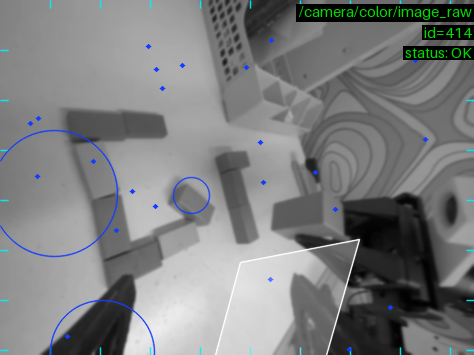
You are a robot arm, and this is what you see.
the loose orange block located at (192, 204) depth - 27.8 centimetres
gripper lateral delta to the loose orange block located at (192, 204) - 2.6 centimetres left
